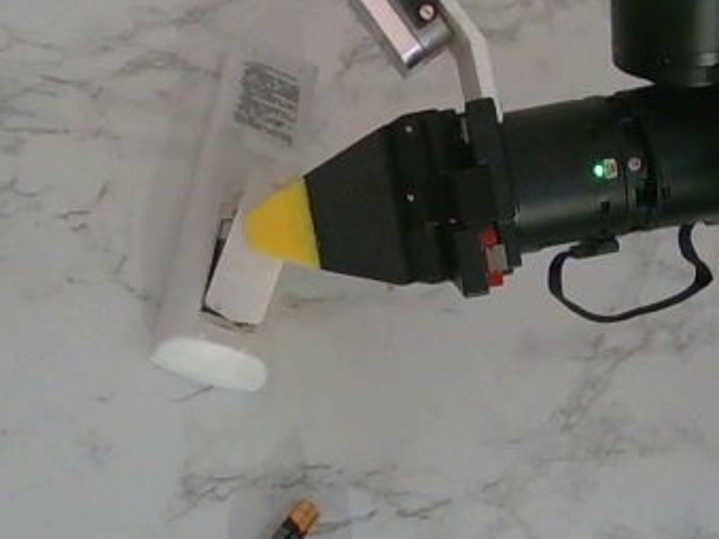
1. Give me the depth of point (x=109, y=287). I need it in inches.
It's roughly 13.6 inches from the lens.
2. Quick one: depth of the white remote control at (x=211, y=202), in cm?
Roughly 36.8 centimetres.
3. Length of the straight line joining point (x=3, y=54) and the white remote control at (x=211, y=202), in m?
0.118 metres
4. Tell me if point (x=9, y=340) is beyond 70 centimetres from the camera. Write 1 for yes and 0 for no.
0
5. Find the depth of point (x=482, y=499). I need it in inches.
Maybe 15.5 inches.
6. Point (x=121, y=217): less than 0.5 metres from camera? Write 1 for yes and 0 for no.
1
